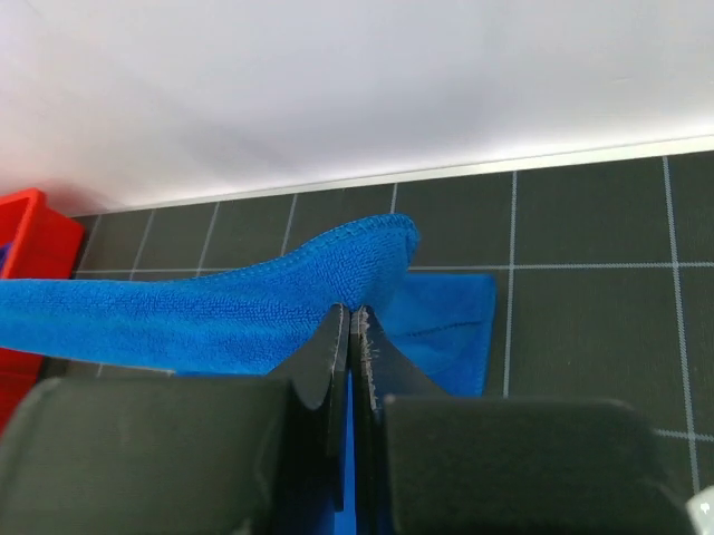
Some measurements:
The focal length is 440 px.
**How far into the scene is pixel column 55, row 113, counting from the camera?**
about 0.409m

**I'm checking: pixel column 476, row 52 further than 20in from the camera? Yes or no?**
no

